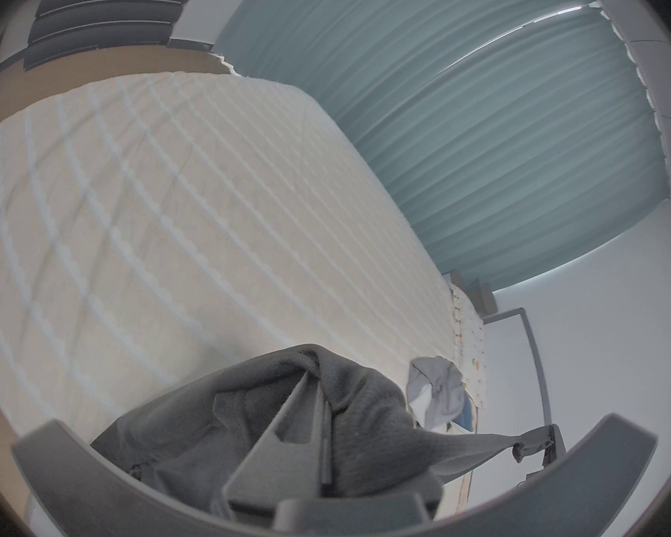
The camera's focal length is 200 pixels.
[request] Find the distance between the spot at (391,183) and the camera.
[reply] 135.4 cm
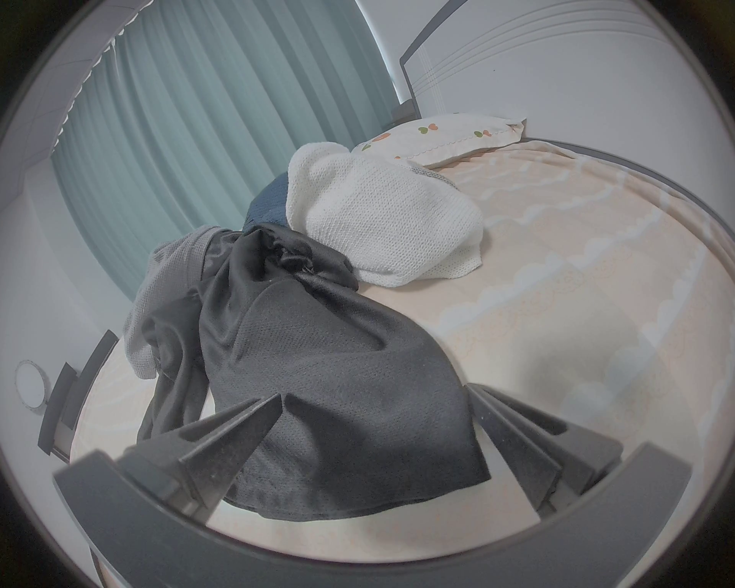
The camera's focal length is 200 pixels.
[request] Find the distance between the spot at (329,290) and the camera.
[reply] 13.2 cm
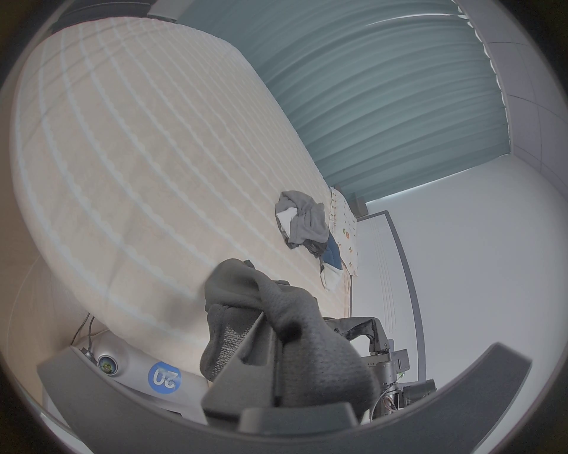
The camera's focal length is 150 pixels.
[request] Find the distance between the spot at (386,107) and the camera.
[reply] 101.0 cm
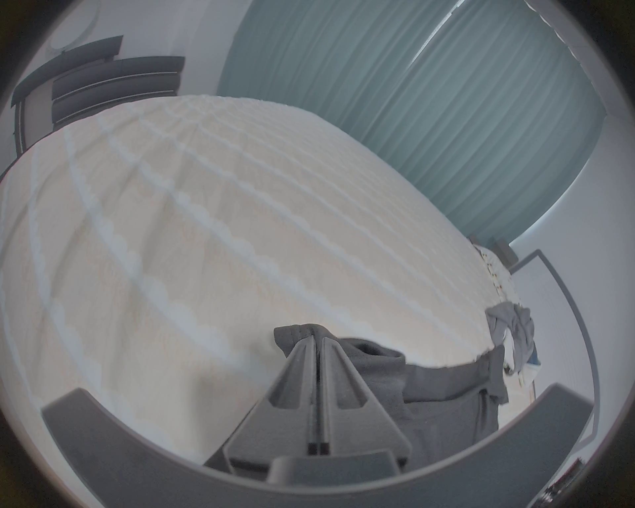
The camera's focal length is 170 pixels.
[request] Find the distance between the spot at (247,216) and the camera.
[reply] 17.2 cm
